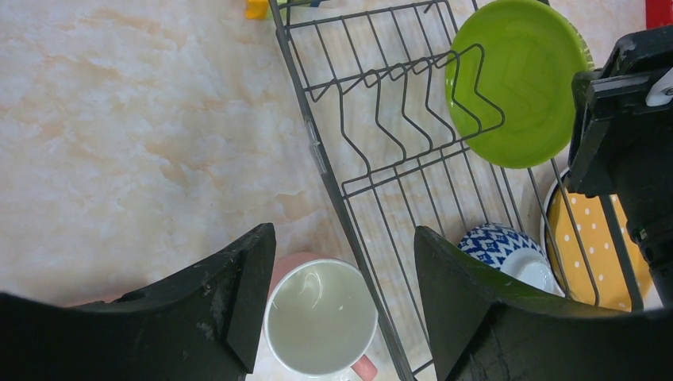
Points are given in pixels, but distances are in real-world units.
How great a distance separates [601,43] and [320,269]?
53.4 centimetres

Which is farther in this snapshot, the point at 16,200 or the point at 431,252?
the point at 16,200

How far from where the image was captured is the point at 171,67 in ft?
1.018

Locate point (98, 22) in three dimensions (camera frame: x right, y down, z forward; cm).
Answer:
(-21.1, -14.6, 29.4)

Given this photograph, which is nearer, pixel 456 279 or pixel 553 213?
pixel 456 279

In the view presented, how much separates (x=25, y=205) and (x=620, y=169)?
0.404 m

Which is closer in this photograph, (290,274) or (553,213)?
(290,274)

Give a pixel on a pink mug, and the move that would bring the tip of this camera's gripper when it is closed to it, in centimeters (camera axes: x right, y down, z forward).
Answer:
[321,317], offset (-1.8, 9.3, 15.2)

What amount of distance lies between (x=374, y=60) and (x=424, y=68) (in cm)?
6.4

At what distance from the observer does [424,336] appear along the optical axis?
376mm

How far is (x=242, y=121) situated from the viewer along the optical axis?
32.8cm

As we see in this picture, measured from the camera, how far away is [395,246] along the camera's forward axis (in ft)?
1.221

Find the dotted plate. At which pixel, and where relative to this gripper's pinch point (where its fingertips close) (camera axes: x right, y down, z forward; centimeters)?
(603, 258), offset (33.8, 6.8, 28.9)

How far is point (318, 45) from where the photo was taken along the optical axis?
14.10 inches

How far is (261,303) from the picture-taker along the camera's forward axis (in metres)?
0.125

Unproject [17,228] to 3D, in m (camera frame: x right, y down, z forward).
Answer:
(-0.255, 0.030, 0.266)

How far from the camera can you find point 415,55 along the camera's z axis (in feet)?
1.303

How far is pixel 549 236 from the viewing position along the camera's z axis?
0.409m

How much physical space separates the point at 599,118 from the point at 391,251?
0.794 ft
